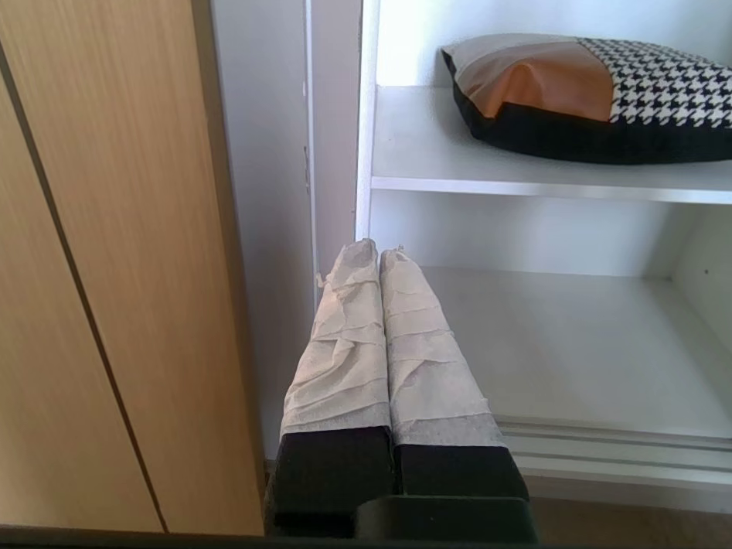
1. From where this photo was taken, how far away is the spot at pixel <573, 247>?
Approximately 1229 millimeters.
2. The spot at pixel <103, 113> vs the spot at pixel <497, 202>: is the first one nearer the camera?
Yes.
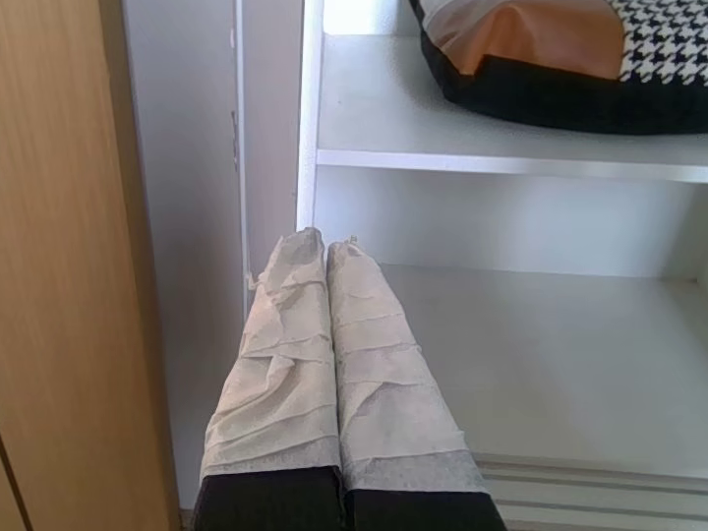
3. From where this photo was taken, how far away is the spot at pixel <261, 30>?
Approximately 487 millimeters.
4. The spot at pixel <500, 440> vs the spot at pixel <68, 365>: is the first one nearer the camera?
No.
